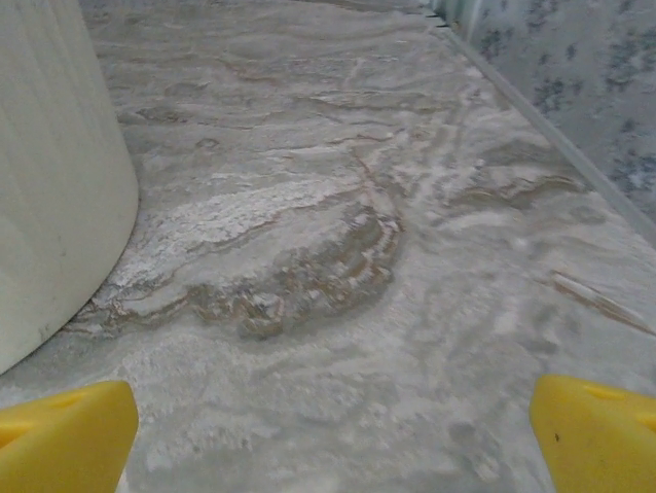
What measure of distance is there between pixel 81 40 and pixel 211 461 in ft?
0.562

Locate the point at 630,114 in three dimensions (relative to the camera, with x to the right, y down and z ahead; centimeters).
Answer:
(23.0, -10.0, 30.1)

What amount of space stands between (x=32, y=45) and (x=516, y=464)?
8.71 inches

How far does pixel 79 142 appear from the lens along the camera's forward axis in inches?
6.38

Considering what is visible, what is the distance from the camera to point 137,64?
0.339 m

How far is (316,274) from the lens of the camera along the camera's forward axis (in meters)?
0.199

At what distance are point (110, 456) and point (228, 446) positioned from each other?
2.74 inches

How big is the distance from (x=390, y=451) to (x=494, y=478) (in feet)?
0.123

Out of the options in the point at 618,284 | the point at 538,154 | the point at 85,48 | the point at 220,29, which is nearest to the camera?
the point at 85,48

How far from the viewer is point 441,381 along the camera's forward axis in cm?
16.5

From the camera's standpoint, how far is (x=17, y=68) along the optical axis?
4.99 inches

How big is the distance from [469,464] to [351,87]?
273 mm

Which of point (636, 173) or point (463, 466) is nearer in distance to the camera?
point (463, 466)

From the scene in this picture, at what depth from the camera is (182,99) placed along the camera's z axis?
30.4 cm

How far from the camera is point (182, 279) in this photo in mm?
195

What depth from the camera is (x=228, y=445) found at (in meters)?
0.147

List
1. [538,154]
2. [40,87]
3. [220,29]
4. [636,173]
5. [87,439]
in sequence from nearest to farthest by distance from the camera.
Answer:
[87,439] < [40,87] < [538,154] < [636,173] < [220,29]

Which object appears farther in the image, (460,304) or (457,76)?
(457,76)

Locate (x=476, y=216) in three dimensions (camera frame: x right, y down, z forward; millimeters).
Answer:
(85, -17, 229)

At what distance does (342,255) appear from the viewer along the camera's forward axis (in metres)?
0.208

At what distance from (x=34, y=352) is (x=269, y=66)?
27.3 centimetres

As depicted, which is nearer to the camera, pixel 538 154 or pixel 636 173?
pixel 538 154

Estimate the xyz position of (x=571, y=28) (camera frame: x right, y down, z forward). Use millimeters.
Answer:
(208, -187, 339)
